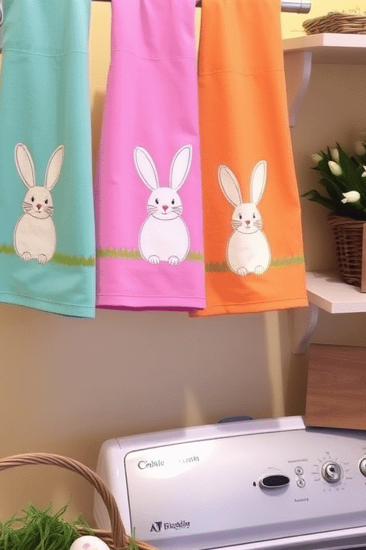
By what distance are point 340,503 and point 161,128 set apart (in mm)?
652

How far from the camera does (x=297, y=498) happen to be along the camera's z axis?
1.42 meters

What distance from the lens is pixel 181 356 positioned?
1.58 m

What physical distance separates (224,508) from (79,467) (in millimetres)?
373

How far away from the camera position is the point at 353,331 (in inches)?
65.0

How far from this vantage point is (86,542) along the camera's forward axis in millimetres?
1080

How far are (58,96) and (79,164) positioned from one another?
0.34 ft

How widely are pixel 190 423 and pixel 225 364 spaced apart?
0.12 metres

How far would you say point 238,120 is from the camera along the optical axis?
133cm

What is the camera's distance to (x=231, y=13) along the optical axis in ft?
4.32

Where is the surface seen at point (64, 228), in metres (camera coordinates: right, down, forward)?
(-0.16, -0.06, 1.26)

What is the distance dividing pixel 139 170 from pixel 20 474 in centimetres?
58

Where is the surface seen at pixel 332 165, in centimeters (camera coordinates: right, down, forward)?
(24, -18, 144)

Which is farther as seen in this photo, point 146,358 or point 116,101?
point 146,358

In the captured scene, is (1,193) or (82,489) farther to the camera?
(82,489)

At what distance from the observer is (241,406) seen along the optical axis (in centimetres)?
162

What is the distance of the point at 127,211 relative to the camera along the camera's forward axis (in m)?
1.27

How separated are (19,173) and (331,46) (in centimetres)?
48

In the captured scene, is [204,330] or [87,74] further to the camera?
[204,330]

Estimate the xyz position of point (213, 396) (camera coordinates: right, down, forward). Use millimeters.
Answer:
(54, 216, 1600)

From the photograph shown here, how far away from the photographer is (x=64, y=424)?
5.04 feet
